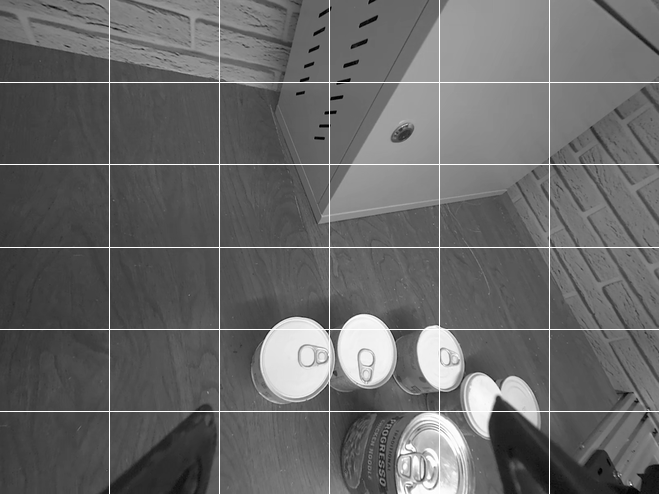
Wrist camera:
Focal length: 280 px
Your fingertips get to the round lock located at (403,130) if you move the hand 5.8 centimetres right, 6.8 centimetres up and 26.7 centimetres forward.
